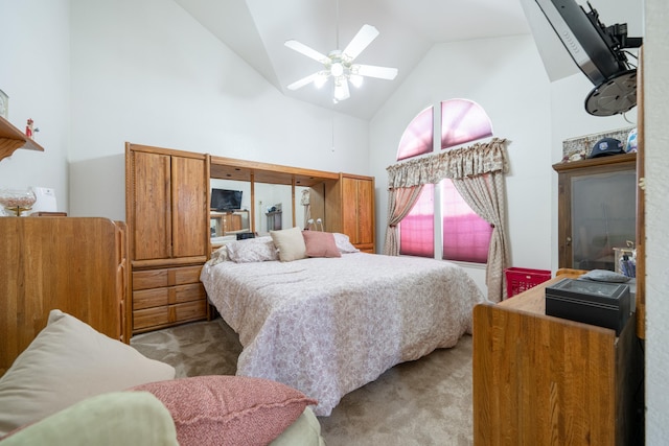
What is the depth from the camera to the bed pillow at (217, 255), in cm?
283.5
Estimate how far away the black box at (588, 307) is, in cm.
77.2
